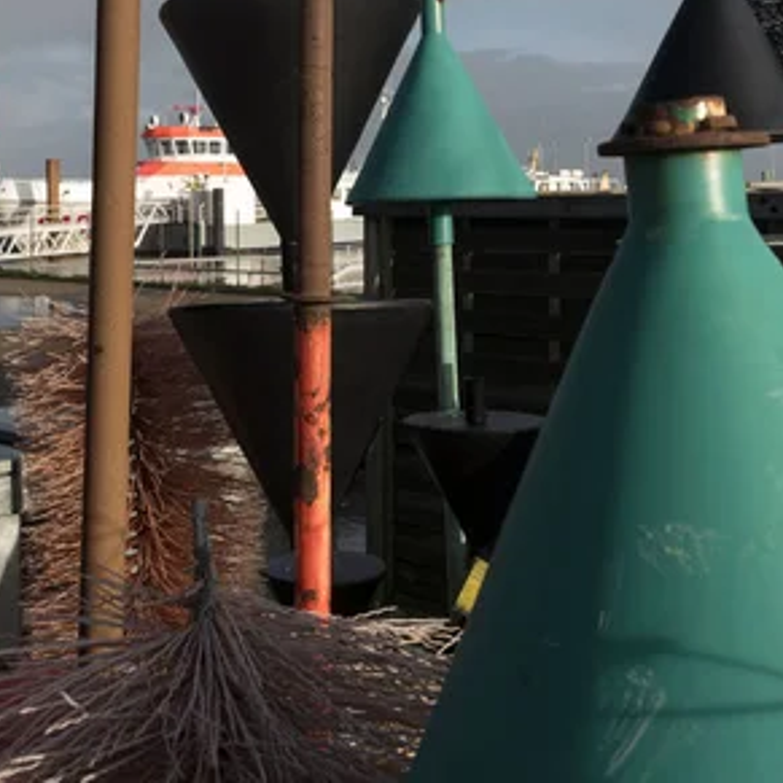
I'd like to know the width of the dark spiky brush located at <154, 472>.
0.59 m
What depth does the camera see the dark spiky brush located at <154, 472> at?
4.27 m
From this vantage point, how far off is the orange and red pole located at <316, 300>?
3.50 m
